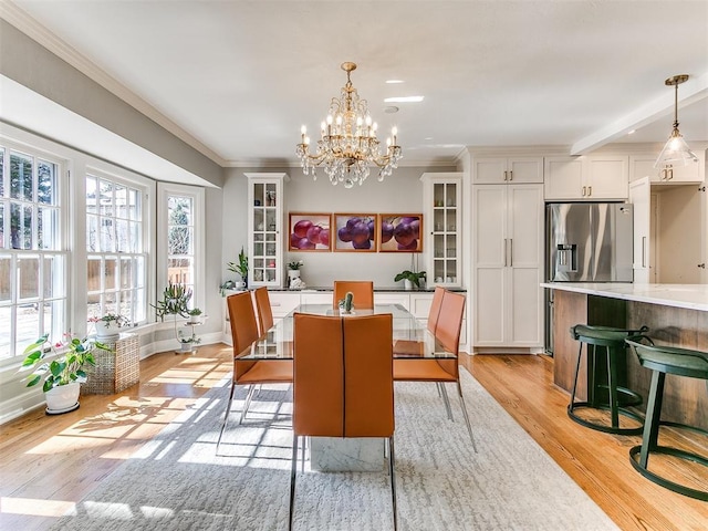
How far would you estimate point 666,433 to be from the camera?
251 cm

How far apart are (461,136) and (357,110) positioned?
1562 mm

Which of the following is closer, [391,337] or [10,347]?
[391,337]

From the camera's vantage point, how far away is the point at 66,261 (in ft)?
10.9

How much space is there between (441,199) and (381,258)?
114 cm

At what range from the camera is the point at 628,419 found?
273cm

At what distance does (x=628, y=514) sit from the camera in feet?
5.60

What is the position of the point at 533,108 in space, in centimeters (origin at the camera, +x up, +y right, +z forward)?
(141, 162, 333)

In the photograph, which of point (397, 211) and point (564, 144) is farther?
point (397, 211)

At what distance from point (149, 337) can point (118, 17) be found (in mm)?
3553

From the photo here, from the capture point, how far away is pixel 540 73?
2.69 metres

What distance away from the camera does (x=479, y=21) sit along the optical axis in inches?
81.8

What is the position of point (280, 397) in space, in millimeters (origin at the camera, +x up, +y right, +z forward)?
(-1127, -627, 3154)

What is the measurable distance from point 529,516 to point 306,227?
13.5 ft

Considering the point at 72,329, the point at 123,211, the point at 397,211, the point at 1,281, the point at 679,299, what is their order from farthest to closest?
the point at 397,211 → the point at 123,211 → the point at 72,329 → the point at 1,281 → the point at 679,299

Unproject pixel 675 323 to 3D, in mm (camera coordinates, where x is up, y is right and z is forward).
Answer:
(-390, 2155, 2480)

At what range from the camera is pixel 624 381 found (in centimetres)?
297

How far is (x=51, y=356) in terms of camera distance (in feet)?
10.3

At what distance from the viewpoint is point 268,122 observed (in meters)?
3.64

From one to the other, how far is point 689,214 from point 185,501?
574 cm

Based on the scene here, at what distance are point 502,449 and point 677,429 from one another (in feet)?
4.15

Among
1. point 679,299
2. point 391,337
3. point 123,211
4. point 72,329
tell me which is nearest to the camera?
point 391,337

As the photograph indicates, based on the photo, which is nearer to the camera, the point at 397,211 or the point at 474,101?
the point at 474,101
